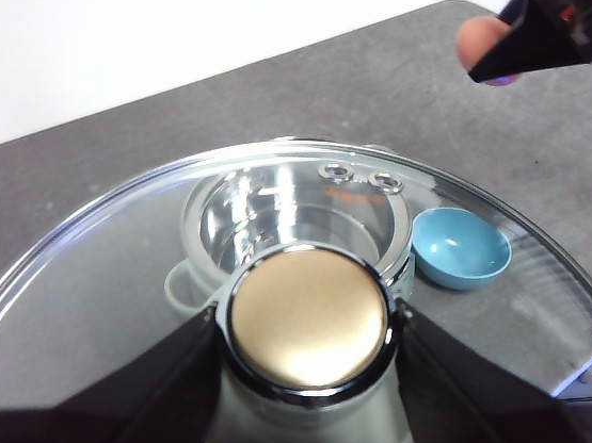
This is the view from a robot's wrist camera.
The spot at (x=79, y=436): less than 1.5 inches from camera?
no

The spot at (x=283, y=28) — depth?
around 38.6 inches

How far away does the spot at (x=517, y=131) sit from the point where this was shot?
around 31.1 inches

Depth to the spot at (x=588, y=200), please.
around 26.6 inches

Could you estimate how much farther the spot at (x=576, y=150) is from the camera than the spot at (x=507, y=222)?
around 22.1 inches

